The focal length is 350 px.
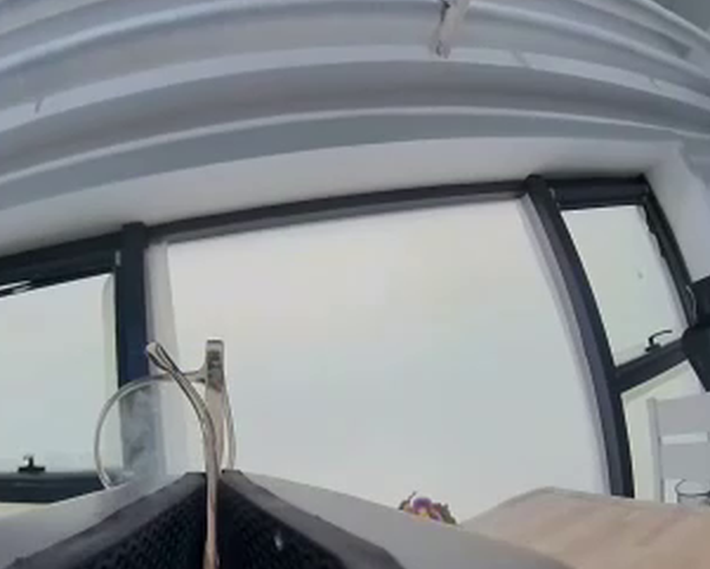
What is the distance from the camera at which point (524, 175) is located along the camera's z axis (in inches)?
63.22

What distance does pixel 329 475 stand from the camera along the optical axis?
1.07 m

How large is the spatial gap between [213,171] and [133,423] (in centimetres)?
82.8

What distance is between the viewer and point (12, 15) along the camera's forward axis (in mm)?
449

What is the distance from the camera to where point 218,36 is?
78.4 centimetres

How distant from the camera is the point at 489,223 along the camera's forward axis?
156.1 centimetres

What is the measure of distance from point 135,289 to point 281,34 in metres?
0.90

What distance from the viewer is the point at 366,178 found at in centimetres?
130.0

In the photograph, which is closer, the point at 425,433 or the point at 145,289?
the point at 145,289

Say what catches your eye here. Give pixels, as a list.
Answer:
- glasses (211,527)

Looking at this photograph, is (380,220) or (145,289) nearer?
(145,289)

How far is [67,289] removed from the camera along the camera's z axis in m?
0.98

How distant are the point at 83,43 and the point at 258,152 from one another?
58.2cm

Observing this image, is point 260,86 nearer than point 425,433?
Yes

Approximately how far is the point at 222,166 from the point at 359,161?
0.45m

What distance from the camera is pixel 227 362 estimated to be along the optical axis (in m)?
1.10

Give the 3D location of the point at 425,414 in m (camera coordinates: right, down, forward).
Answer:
(0.252, 0.427, 1.218)

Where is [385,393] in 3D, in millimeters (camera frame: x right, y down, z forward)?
(112, 357, 1207)
